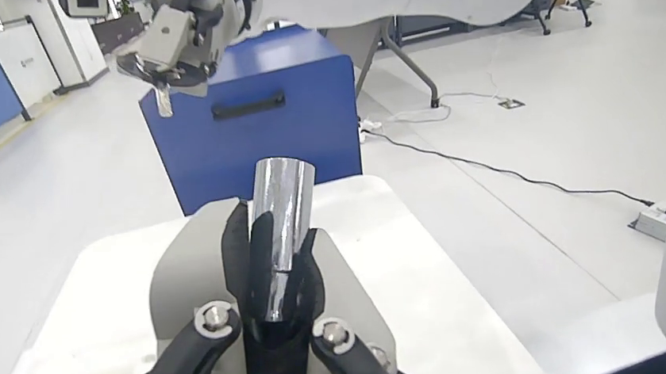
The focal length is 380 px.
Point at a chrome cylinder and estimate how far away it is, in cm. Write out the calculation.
Position in the image: (282, 188)
Opposite edges: (269, 322), (286, 158)
Span in the image = sqrt((286 - 269)^2 + (322 - 158)^2) = 165 px
Actual span: about 5.4 cm
Depth = focal length * actual span / span in the image = 380 * 5.4 / 165 = 12.4 cm
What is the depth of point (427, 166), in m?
1.95
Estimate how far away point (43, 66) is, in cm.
536.9
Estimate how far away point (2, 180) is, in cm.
307.6
